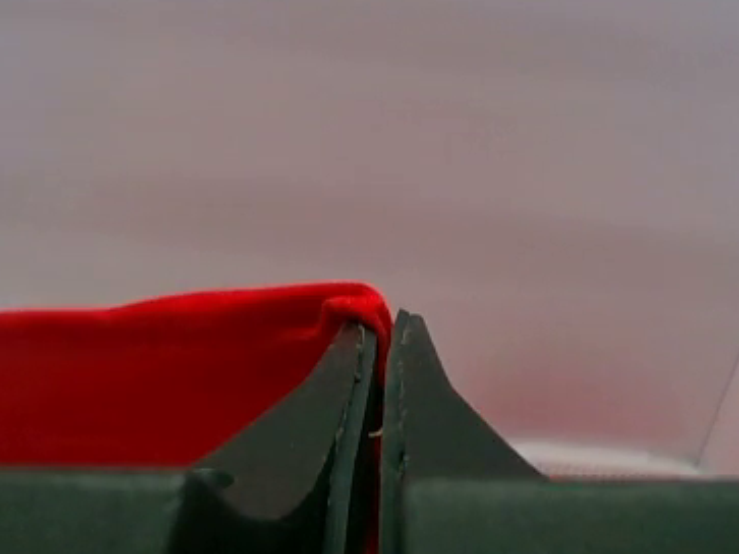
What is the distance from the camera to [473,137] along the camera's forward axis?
68.3 cm

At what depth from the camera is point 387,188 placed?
0.714 meters

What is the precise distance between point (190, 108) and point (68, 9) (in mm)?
122

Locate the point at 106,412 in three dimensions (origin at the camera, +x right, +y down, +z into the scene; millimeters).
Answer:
(-55, 29, 173)

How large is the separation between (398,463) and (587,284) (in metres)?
0.706

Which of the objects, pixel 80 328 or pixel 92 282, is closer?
pixel 80 328

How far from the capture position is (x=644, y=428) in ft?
2.785

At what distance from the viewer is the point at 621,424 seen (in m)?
0.847

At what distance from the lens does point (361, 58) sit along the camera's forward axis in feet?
2.138

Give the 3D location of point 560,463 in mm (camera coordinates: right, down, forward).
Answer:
(206, 199, 852)

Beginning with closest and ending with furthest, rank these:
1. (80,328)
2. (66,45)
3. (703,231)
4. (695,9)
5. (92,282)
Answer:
1. (80,328)
2. (695,9)
3. (66,45)
4. (703,231)
5. (92,282)

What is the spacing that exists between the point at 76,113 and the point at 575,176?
43.7cm

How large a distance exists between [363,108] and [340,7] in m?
0.087

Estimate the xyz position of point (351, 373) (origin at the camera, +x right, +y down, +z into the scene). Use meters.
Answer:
(-0.002, 0.013, 0.110)

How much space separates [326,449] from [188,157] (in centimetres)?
65.5

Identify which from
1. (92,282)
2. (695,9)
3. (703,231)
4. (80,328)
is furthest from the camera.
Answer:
(92,282)

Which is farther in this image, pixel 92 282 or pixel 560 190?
pixel 92 282

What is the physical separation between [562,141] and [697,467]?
41.9cm

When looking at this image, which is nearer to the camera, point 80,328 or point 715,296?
point 80,328

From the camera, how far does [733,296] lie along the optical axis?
75.4 cm

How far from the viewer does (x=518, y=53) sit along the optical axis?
2.105 ft

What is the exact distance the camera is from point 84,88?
0.680m

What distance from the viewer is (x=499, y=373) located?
818 millimetres
